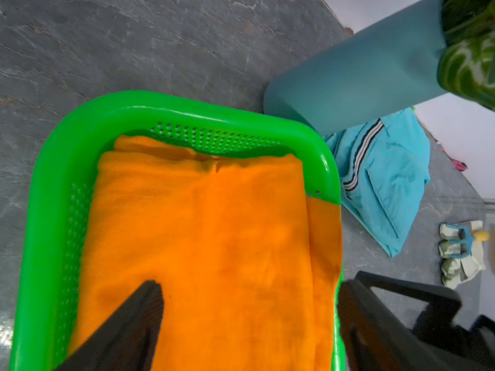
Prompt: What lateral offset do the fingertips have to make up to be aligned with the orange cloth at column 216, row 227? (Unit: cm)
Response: left 2.6 centimetres

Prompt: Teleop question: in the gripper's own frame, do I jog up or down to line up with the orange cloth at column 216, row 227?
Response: down

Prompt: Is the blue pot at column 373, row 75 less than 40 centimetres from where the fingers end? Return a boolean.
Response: true

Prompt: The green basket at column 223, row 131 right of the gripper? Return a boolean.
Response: false

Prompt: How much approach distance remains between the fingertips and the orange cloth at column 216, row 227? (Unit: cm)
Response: 10.2 centimetres

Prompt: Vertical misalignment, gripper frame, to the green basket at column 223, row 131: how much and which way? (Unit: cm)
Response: up 0.9 centimetres

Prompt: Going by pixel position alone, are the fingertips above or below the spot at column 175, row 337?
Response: above

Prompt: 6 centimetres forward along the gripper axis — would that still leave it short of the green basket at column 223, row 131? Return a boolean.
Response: true

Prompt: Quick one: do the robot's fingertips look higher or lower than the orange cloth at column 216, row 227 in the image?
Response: lower

